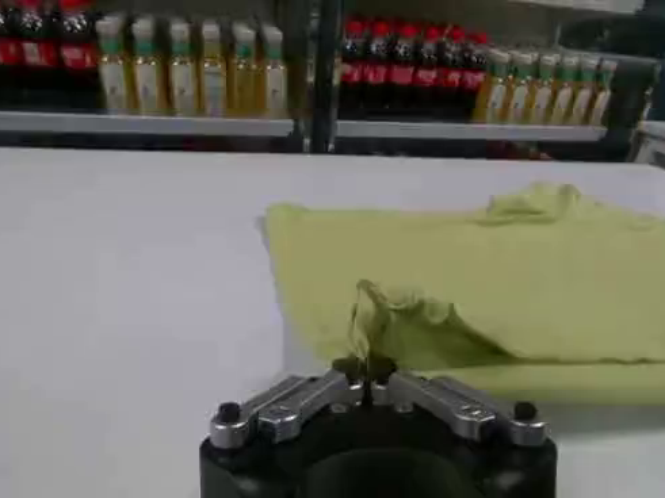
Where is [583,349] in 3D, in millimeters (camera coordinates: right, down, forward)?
(169, 68, 298)

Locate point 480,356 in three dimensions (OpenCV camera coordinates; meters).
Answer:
(0.094, 0.069, 0.283)

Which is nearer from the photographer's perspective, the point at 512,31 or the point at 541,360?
the point at 541,360

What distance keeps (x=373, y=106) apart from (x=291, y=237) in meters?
0.860

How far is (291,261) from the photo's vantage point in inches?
14.94

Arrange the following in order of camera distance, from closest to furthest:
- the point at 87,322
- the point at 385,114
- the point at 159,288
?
the point at 87,322, the point at 159,288, the point at 385,114

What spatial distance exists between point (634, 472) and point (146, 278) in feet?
1.101

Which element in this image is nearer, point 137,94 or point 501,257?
point 501,257

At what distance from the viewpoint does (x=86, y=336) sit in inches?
11.05

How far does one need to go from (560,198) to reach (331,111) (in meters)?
0.628

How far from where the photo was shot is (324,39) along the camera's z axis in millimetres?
965

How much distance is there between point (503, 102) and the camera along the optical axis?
49.53 inches

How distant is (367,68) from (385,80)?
60mm

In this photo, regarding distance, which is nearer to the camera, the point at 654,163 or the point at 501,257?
the point at 501,257

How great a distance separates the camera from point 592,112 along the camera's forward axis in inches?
53.11

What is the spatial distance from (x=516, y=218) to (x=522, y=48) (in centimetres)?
112.8

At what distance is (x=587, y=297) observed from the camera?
14.40 inches

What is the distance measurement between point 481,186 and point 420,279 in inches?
11.57

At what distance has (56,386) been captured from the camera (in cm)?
24.3

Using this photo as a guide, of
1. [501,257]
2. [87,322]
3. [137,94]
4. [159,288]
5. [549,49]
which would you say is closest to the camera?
[87,322]

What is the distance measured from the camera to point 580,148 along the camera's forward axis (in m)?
1.484

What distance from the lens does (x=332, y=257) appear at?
0.391 metres

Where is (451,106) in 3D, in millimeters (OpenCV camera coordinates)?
(332, -397, 1244)
